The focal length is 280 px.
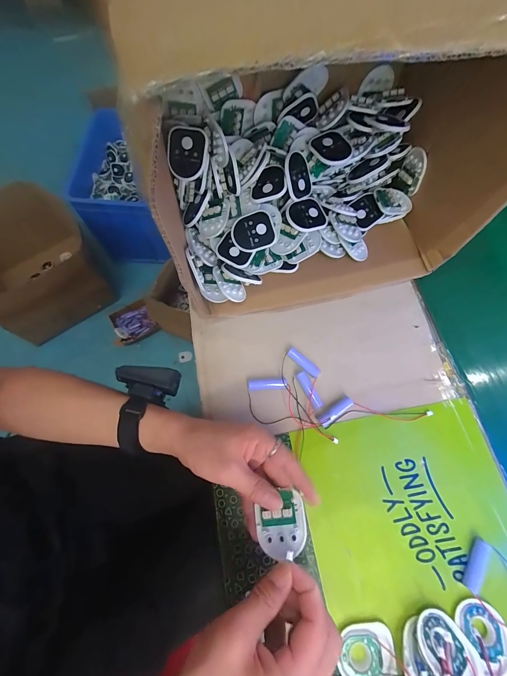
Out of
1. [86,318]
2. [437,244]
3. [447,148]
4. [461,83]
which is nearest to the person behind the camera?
[461,83]

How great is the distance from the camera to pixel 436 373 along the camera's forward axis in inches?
14.63

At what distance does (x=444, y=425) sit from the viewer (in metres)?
0.35

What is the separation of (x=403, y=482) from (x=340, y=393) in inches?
4.87

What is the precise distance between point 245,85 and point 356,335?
1.124ft

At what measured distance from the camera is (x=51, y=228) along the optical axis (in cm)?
117.9

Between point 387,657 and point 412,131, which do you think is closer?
point 387,657

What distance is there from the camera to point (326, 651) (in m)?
0.21

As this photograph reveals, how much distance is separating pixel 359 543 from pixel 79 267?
3.872ft

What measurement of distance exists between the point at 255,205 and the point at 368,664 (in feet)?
1.70

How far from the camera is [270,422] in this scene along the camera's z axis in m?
0.35

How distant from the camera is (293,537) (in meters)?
0.26

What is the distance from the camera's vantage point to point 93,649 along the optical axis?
11.95 inches

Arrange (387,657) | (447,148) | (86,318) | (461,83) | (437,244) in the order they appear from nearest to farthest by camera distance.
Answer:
(387,657), (461,83), (447,148), (437,244), (86,318)

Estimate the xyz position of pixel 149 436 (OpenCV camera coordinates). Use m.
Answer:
(-0.110, 0.103, 0.293)

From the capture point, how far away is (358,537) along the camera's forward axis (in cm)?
31.2

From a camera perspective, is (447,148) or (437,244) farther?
(437,244)

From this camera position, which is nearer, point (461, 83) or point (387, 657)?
point (387, 657)

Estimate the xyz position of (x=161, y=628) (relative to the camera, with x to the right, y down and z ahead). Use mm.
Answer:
(-106, 334, 319)

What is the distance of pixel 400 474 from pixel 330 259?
302mm

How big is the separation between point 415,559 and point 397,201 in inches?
17.83

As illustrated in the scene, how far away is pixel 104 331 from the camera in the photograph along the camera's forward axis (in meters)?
1.19

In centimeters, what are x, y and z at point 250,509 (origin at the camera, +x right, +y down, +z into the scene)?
(-0.3, 17.6, 28.6)
